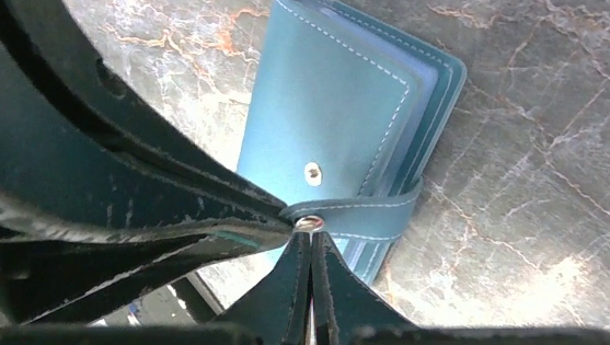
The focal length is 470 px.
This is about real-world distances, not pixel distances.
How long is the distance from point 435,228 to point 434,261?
1.4 centimetres

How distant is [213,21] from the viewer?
0.738 feet

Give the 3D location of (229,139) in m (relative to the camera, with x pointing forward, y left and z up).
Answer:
(0.239, 0.038, 0.016)

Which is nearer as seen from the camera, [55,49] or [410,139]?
[55,49]

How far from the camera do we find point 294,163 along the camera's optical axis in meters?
0.177

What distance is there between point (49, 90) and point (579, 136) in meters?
0.135

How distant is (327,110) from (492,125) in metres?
0.054

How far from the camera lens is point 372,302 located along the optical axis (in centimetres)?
8.8

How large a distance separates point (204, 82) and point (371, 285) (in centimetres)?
12.9

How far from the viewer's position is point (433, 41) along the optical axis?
0.158 m

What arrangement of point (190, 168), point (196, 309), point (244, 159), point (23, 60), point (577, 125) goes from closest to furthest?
point (23, 60), point (190, 168), point (577, 125), point (244, 159), point (196, 309)

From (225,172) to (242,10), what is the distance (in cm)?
11.1

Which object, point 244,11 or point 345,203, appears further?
point 244,11

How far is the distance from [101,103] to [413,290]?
0.465ft

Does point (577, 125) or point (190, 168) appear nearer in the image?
point (190, 168)

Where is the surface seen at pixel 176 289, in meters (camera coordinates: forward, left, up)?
(0.314, 0.085, -0.078)

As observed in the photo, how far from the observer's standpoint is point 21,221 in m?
0.061

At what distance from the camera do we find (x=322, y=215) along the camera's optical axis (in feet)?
0.486

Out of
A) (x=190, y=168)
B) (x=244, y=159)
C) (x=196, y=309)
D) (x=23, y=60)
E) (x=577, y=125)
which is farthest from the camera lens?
(x=196, y=309)

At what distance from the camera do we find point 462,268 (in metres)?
0.171

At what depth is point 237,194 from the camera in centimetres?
12.9

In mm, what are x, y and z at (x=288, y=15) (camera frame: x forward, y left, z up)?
(166, 6, 54)

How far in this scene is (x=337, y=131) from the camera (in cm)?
16.0
